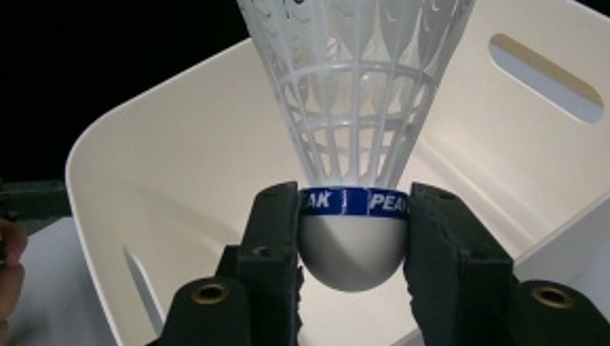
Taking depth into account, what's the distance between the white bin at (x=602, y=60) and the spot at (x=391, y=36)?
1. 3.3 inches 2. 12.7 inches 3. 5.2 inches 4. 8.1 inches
4.
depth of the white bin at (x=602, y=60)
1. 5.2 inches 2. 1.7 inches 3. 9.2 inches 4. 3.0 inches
3.
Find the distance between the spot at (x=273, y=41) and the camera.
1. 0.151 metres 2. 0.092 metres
2.
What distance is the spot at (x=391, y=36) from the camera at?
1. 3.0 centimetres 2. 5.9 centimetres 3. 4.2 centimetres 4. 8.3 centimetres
4.
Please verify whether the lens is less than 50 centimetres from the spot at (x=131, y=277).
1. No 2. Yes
2.
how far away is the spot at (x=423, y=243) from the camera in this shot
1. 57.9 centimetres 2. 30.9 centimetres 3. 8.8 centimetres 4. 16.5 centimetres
3.
